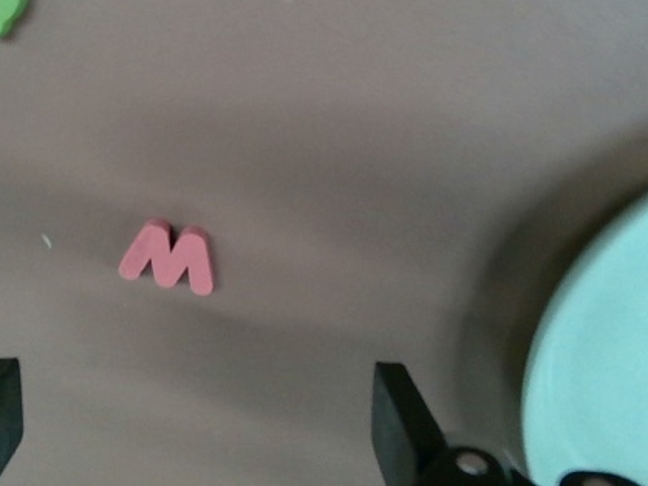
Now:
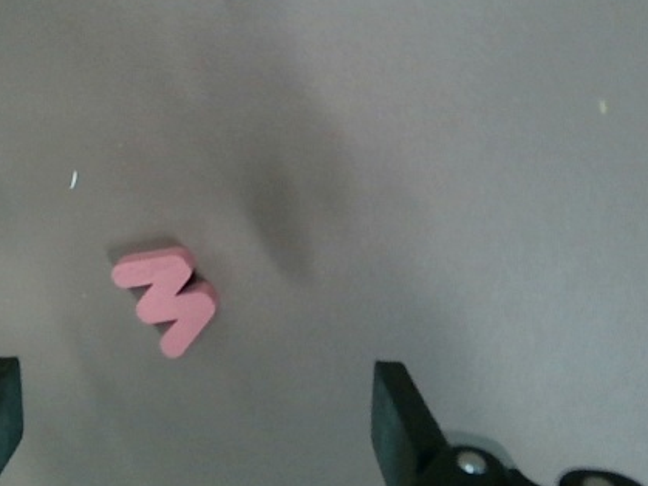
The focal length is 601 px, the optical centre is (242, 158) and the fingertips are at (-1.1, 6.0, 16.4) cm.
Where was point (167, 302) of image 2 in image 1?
[171, 261]
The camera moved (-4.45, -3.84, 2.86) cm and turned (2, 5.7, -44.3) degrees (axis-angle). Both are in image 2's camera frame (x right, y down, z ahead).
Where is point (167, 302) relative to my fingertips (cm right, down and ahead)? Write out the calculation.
Same point in image 1: (171, 261)
Lens distortion: small
Without the rotation = (171, 261) rotated by (-2, -5.7, 44.3) degrees = (53, 180)
Parallax in y = 180 − 302 = -122 px
Pixels from centre = 180 − 158 = 22 px
Depth = (focal length × move down − pixels from centre × move ahead) / parallax = (601 × (-3.84) − 22 × 2.86) / (-122) = (-2307.84 − 62.92) / (-122) = -2370.76 / (-122) = 19.4 cm
Right of the camera = (x − centre x) × depth / focal length = (167 − 242) × 19.4 / 601 = -2.4 cm
Down from the camera = (y − centre y) × depth / focal length = (302 − 158) × 19.4 / 601 = 4.6 cm
Offset = (right, down, depth) − fingertips = (-2.4, 4.6, 19.4) − (-1.1, 6.0, 16.4) = (-1.3, -1.4, 3.0) cm
Between the fingers? no
